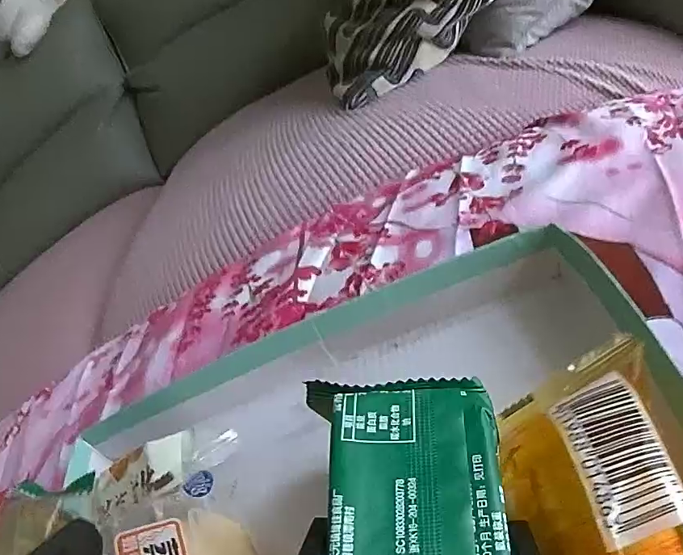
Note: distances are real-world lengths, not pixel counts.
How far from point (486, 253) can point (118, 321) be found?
38.2 cm

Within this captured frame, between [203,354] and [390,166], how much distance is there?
8.08 inches

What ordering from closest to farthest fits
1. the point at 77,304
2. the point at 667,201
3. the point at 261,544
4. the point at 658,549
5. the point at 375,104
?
the point at 658,549 < the point at 261,544 < the point at 667,201 < the point at 375,104 < the point at 77,304

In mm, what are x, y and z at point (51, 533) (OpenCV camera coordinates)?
(-111, 84, 142)

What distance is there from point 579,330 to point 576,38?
0.422m

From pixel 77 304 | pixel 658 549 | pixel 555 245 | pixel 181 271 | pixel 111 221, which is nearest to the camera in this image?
pixel 658 549

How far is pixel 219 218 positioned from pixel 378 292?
11.22 inches

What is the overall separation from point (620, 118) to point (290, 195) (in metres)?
0.275

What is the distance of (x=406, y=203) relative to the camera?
33.4 centimetres

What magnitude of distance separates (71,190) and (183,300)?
72.6 centimetres

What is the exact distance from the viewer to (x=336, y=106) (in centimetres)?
53.1

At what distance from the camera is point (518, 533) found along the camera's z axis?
3.77 inches

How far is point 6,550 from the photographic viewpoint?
143mm

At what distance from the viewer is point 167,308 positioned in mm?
388

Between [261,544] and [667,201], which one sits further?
[667,201]

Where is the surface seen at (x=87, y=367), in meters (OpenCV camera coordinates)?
(-0.227, 0.066, 0.397)

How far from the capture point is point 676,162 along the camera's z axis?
0.833ft

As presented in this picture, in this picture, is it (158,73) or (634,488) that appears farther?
(158,73)

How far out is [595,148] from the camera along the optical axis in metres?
0.295

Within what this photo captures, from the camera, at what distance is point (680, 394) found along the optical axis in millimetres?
127

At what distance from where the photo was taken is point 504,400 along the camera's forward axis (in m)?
0.183

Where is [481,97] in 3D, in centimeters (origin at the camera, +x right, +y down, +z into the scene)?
(11.9, -17.0, 42.3)
